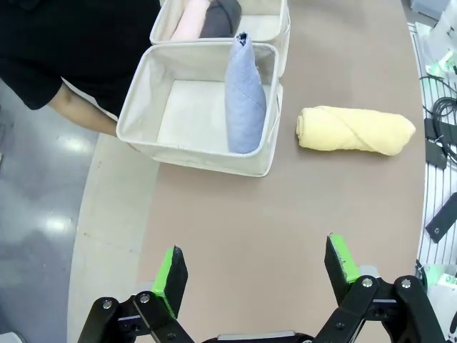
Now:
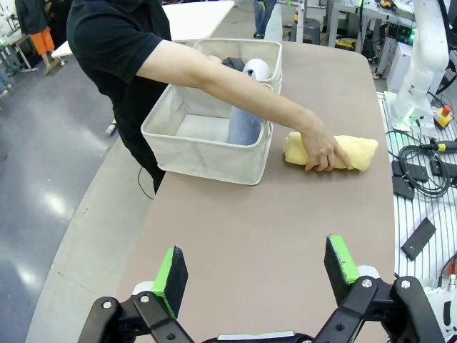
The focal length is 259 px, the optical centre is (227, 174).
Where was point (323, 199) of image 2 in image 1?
[343, 191]
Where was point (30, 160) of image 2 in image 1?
[36, 122]
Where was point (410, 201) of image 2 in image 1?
[442, 170]
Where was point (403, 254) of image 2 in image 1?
[427, 235]
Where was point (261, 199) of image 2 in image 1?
[271, 194]
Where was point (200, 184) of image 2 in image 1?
[199, 177]
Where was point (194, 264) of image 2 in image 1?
[202, 272]
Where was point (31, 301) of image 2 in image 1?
[65, 267]
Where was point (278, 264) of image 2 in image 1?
[289, 272]
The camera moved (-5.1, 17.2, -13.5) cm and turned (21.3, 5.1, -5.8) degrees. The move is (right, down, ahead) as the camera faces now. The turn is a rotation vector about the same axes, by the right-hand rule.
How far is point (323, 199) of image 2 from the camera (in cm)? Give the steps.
Same point in image 1: (343, 191)
Lens distortion: too large to triangulate
Depth by eye ≈ 58.7 cm
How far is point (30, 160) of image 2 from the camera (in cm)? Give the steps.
Same point in image 1: (36, 122)
Lens distortion: too large to triangulate
Depth by eye ≈ 204.2 cm
